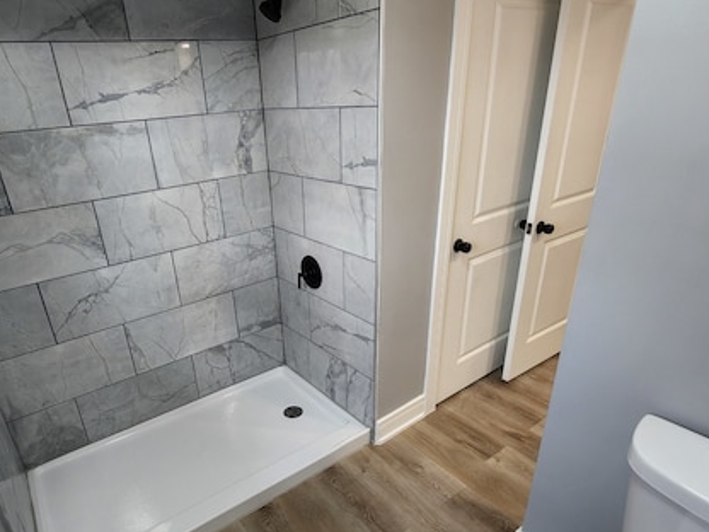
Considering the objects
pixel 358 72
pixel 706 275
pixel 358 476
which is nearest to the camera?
pixel 706 275

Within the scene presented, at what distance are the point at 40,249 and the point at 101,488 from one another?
101 cm

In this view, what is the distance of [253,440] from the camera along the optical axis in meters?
2.01

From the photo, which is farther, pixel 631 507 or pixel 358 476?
pixel 358 476

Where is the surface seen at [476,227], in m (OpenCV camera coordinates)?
(0.51, -0.16, 2.11)

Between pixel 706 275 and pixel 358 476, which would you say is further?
pixel 358 476

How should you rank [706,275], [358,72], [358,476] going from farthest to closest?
[358,476] → [358,72] → [706,275]

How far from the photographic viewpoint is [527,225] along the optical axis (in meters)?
2.18

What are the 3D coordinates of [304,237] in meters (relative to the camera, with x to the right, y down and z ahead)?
(-0.24, -0.12, 2.07)

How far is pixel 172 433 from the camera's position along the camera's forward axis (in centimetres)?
201

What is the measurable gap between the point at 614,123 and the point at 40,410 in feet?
6.98

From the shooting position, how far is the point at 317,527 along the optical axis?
1640 millimetres

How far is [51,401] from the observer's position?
5.60 feet

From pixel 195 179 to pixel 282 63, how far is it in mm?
588

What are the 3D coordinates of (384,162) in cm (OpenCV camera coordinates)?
(9, -35, 165)

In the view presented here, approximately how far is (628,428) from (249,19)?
1941 mm

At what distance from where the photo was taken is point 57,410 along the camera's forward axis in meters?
1.73

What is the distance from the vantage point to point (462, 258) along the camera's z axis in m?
2.10

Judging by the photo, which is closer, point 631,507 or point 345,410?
point 631,507

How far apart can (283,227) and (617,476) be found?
5.13 feet

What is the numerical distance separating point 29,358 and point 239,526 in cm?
105

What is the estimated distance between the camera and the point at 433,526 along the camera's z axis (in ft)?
5.50

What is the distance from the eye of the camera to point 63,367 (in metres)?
1.71
